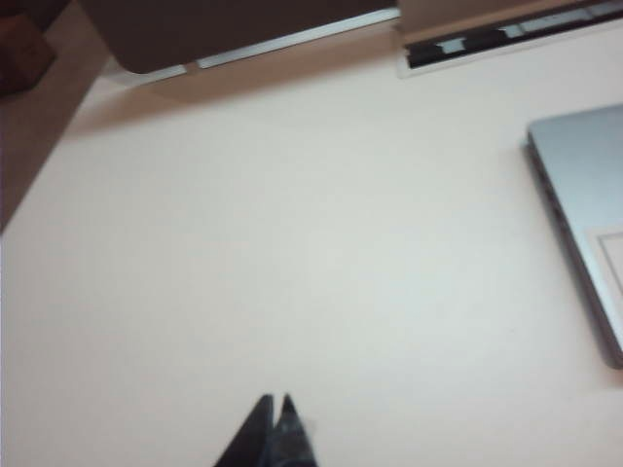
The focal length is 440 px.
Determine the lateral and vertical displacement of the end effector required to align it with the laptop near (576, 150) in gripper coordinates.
215 millimetres right; 35 millimetres down
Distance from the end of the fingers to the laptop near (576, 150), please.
~360 millimetres
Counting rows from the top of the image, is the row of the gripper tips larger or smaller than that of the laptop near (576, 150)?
larger
